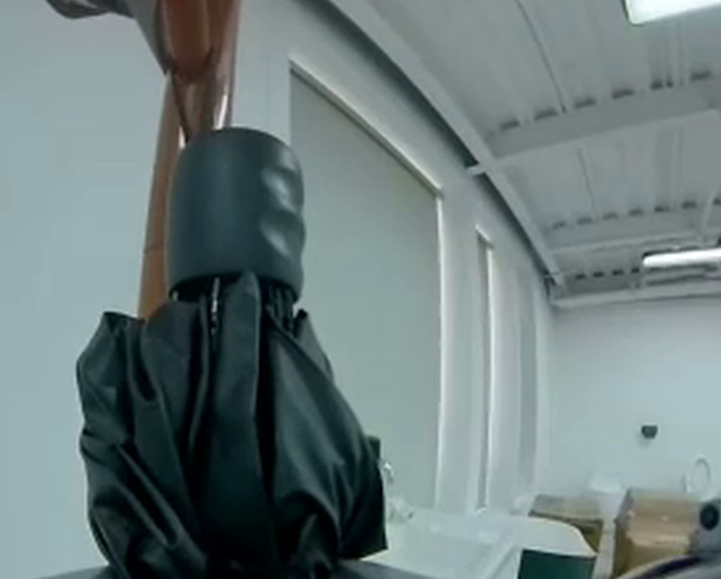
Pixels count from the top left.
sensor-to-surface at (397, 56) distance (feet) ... 6
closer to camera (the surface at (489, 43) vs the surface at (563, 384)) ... surface at (489, 43)
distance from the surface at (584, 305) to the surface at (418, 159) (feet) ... 9
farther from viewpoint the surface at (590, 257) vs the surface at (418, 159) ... surface at (590, 257)
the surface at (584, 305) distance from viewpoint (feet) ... 14
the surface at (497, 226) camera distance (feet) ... 11
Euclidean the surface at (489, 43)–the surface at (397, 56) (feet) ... 2
